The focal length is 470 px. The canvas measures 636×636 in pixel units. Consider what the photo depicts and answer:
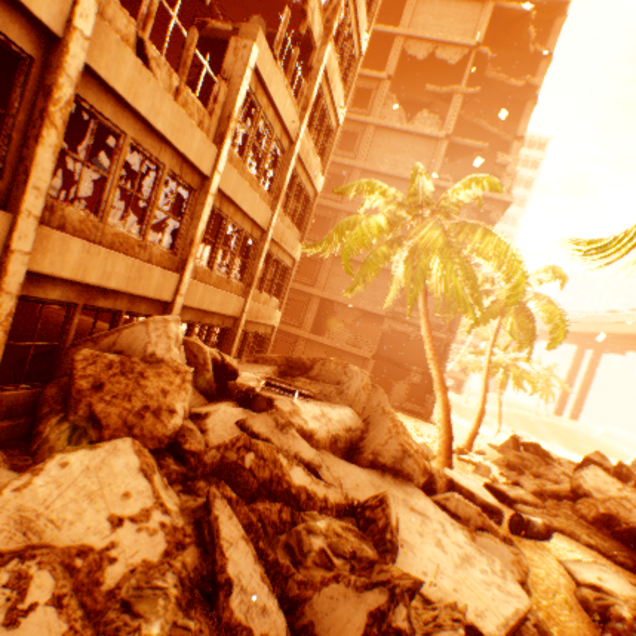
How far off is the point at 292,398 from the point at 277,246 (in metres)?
9.17

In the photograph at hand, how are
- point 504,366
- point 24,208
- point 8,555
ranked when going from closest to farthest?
1. point 8,555
2. point 24,208
3. point 504,366

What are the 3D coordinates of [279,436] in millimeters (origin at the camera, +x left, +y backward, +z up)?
(677, -7863, -2016)

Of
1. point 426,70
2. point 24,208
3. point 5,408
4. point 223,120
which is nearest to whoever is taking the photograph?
point 24,208

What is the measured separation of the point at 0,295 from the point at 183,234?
5149 millimetres

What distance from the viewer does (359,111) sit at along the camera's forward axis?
114 ft

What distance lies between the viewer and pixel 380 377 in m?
43.0

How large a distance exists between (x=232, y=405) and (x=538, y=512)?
33.0 ft

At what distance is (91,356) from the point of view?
7.10 metres

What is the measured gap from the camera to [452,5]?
34.4m

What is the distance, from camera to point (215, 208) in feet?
39.9

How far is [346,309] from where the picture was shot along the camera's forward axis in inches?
1338

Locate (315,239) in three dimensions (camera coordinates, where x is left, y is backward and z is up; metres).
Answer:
(0.38, -34.58, 5.54)

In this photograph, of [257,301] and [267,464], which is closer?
[267,464]

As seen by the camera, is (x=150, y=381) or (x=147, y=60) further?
(x=147, y=60)

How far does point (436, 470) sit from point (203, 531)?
24.8ft

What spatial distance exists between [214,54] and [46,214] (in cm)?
746

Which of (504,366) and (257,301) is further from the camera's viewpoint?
(504,366)

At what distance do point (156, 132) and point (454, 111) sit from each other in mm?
29441

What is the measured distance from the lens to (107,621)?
3.56 meters

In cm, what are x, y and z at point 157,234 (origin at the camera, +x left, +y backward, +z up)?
(763, -2208, 387)

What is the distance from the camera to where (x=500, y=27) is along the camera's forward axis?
3587 centimetres

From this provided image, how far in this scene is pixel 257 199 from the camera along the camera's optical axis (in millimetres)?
14261
